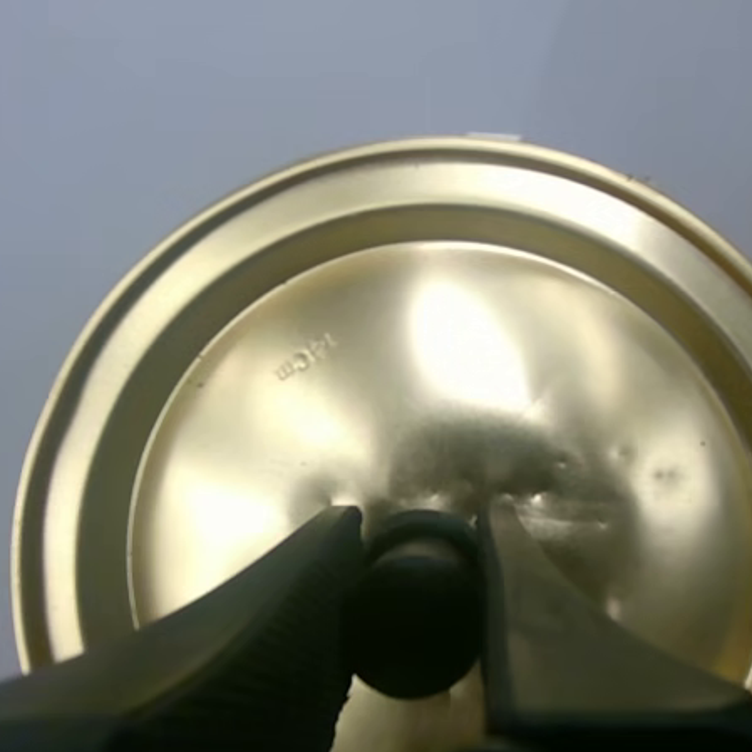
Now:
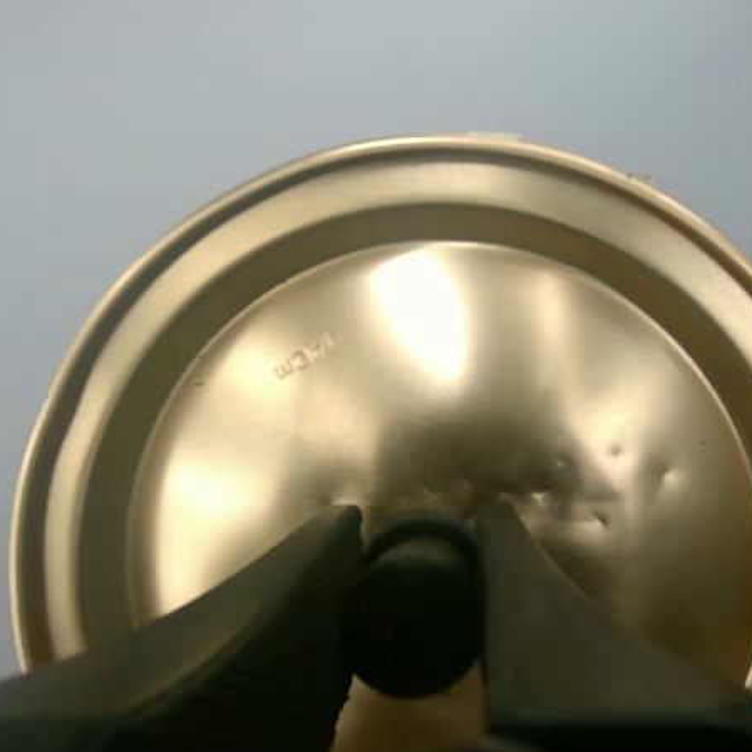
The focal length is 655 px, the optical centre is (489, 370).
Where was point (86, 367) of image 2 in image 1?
moved
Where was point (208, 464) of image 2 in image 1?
moved
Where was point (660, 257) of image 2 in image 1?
moved
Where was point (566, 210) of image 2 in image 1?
moved
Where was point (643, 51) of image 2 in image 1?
out of view
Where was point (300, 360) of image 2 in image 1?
moved
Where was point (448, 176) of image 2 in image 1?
moved
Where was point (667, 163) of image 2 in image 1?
out of view
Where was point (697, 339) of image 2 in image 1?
moved
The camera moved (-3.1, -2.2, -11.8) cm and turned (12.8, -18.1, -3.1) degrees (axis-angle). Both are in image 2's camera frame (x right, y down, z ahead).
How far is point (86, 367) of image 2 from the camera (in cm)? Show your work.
Match in image 1: it moved, so can't triangulate
Estimated depth ≈ 13.3 cm
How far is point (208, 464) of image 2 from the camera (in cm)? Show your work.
Match in image 1: it moved, so can't triangulate
Estimated depth ≈ 13.9 cm
